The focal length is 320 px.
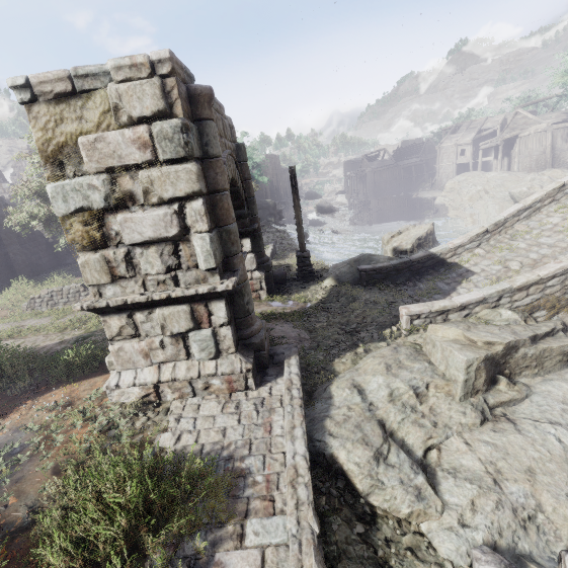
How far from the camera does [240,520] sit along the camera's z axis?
4.23 meters

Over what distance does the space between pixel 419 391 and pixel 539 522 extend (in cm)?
236

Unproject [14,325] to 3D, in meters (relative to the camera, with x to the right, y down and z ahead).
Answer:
(-10.18, 1.55, 11.94)

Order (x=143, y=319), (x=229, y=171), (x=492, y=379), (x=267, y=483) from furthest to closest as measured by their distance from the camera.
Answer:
(x=229, y=171) > (x=492, y=379) > (x=143, y=319) > (x=267, y=483)

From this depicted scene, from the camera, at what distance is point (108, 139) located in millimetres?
5047

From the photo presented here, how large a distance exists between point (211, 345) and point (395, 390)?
3740 millimetres

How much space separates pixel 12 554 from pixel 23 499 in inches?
32.9

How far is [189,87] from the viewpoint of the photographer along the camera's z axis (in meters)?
5.37

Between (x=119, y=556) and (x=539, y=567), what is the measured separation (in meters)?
5.08

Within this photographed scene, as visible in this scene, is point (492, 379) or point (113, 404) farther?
point (492, 379)

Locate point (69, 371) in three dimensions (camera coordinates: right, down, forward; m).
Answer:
(-5.47, 2.20, 8.13)

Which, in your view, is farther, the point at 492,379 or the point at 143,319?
the point at 492,379

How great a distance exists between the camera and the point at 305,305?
453 inches

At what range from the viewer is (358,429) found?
5683mm

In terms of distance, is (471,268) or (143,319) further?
(471,268)

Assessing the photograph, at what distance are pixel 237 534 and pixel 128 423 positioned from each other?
311cm

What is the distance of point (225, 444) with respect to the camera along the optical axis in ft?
17.7

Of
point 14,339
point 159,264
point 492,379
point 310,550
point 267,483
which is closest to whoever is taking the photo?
point 310,550

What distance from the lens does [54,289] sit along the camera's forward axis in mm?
13266

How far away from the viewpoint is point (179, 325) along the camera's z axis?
6.21 m

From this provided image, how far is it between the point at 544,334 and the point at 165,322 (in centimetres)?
859

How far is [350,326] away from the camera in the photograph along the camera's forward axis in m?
9.50

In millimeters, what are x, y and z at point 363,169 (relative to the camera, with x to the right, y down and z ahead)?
(17275, -24992, 70328)
